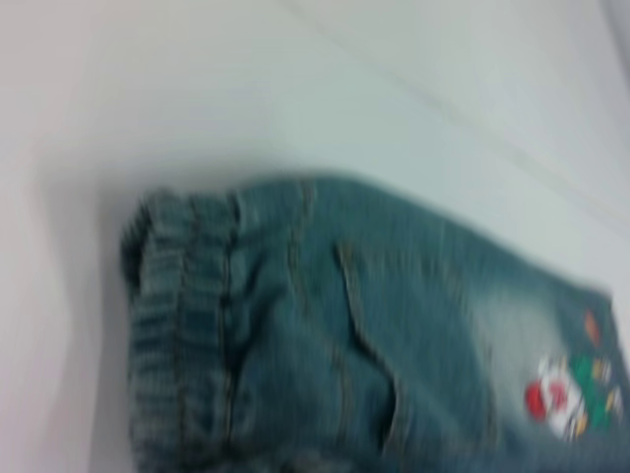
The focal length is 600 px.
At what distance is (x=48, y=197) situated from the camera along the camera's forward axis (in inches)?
8.97

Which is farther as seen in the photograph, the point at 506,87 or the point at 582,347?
the point at 506,87

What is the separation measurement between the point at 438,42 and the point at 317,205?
0.943 feet

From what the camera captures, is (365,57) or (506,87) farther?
(506,87)

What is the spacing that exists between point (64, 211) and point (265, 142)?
0.127m

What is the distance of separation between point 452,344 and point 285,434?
0.515 feet

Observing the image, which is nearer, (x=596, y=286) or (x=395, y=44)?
(x=395, y=44)

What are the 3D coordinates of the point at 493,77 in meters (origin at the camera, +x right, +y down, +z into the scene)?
(0.181, -0.159, 0.591)

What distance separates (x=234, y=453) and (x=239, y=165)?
5.65 inches

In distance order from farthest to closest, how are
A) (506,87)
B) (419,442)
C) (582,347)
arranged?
(506,87) → (582,347) → (419,442)

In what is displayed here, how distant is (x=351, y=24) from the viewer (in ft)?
1.428

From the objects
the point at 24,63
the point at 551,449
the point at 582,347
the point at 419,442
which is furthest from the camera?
the point at 582,347

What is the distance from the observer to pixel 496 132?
0.550m

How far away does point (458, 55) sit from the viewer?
549 mm

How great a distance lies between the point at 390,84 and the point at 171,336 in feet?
0.952

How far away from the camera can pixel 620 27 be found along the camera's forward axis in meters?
1.023

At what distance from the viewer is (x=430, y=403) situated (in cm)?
31.4

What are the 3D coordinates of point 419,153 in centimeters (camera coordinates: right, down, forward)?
(8.2, -6.3, 43.9)

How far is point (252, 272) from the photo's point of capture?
0.256 meters

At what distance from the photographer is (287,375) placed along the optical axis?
24.5 centimetres

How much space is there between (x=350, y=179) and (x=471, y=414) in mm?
151

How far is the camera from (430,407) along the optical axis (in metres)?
0.312

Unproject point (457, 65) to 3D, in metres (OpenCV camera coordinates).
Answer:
(0.133, -0.156, 0.539)
